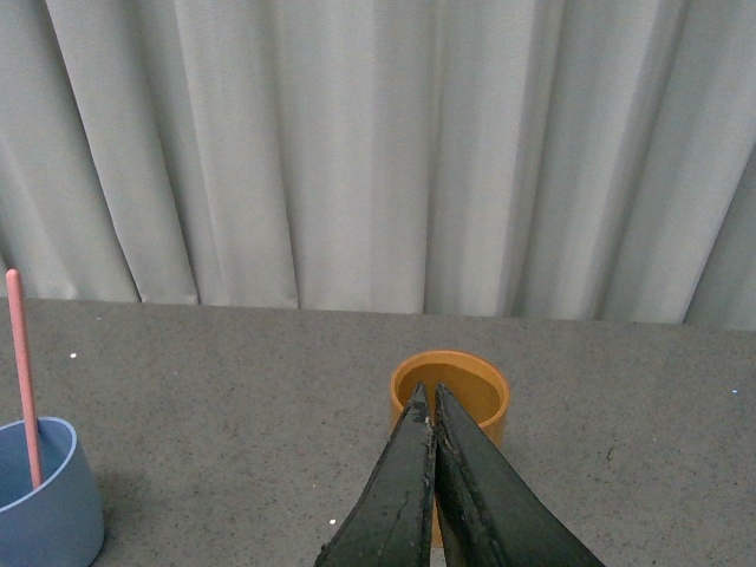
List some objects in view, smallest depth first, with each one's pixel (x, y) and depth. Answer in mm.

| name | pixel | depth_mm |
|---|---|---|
| blue cup | [59, 522] | 297 |
| orange cup | [481, 388] | 349 |
| gray curtain | [575, 158] | 558 |

